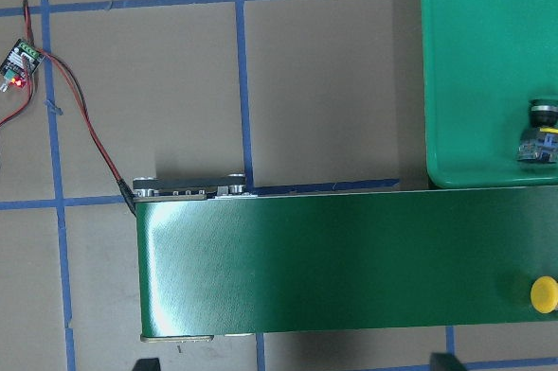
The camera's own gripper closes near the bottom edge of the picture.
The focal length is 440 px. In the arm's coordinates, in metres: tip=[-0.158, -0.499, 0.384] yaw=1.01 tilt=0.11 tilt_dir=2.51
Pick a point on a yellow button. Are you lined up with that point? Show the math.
Yellow button: at (540, 301)
Going straight down, the gripper lands at: (269, 261)
Gap right in the picture: about 0.287 m
Gap up in the picture: about -0.047 m
Picture right, in the arm's axes = (cos(yaw), sin(yaw)) = (cos(1.01), sin(1.01)) = (0.532, 0.847)
Picture up, in the arm's axes = (-sin(yaw), cos(yaw)) = (-0.847, 0.532)
Move = gap right * picture right + gap up * picture up = 0.287 * (0.532, 0.847) + (-0.047) * (-0.847, 0.532) = (0.192, 0.218) m
Goal = tip + move = (-0.158, -0.499) + (0.192, 0.218) = (0.034, -0.281) m
Distance to move = sqrt(0.192^2 + 0.218^2) = 0.290 m
Lined up (within 0.02 m)? 0.290 >= 0.02, so no
